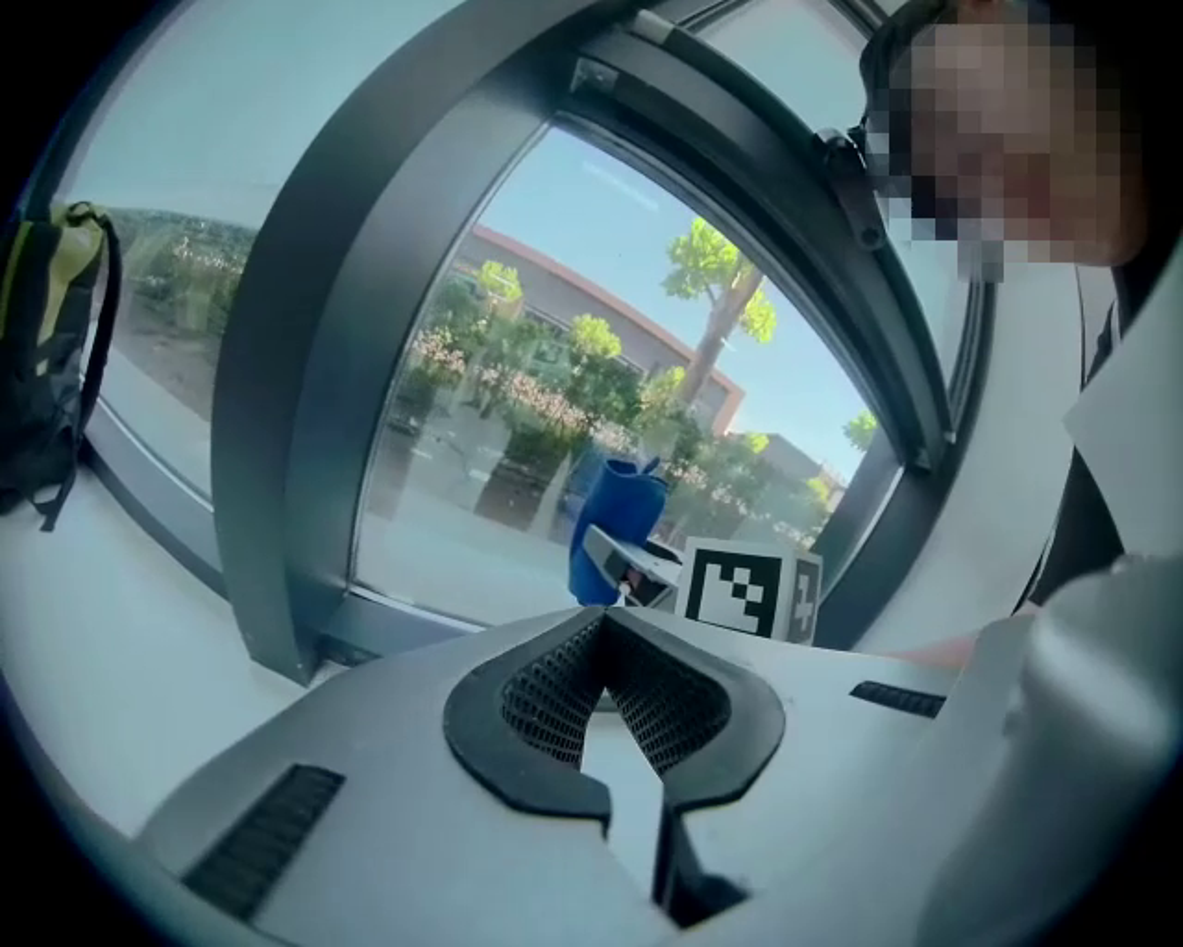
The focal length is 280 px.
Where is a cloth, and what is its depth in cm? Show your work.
Pixel: (610, 528)
Edge pixels: (578, 514), (646, 543)
Apparent size = sqrt((646 - 578)^2 + (543 - 514)^2) = 74 px
Real size: about 7.2 cm
Distance from the camera = focal length * real size / apparent size = 280 * 7.2 / 74 = 27.2 cm
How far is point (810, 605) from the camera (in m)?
0.135
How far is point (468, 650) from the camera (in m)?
0.069
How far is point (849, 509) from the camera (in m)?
0.527
